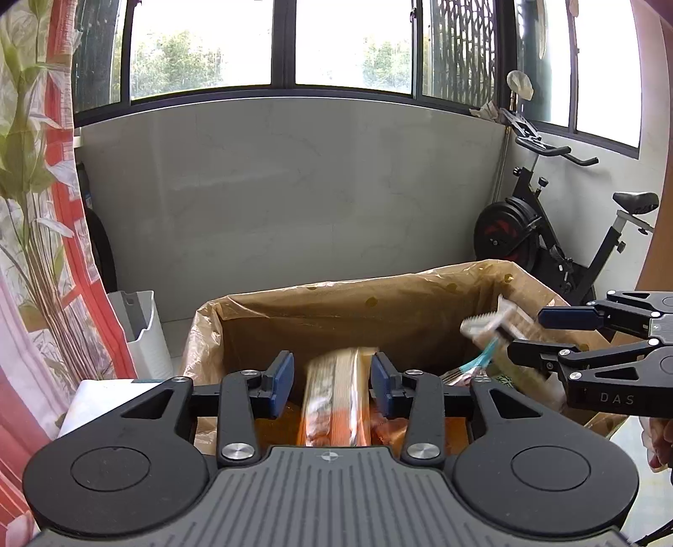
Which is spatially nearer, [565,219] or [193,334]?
[193,334]

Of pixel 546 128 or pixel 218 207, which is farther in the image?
pixel 546 128

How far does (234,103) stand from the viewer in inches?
42.58

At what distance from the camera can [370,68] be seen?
1.324 m

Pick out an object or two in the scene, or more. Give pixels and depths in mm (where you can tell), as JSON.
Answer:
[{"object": "plastic liner", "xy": [337, 303], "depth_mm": 263}, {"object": "blurred orange-and-clear biscuit packet", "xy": [337, 400]}, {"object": "white bin", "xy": [143, 333], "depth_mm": 780}, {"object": "whole exercise bike", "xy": [547, 236], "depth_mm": 1263}, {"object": "red leaf-print curtain", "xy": [42, 211]}]

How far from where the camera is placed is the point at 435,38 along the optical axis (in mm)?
1378

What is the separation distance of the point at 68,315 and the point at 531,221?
5.805ft

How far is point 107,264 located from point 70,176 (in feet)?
2.285

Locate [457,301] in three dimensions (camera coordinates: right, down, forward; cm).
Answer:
(12.6, 1.6, 29.3)

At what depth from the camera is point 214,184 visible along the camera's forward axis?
1213 millimetres

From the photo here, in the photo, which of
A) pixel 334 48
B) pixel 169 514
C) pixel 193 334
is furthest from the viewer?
pixel 334 48

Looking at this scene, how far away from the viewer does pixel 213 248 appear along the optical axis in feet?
4.397

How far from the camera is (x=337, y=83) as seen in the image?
1.318 meters

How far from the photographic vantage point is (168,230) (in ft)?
4.022

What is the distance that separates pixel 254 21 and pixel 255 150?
2.179 ft

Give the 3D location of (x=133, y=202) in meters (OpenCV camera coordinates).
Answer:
(-0.833, -0.348, 1.108)

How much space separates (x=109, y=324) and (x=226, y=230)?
2.630ft

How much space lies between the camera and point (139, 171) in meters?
1.062
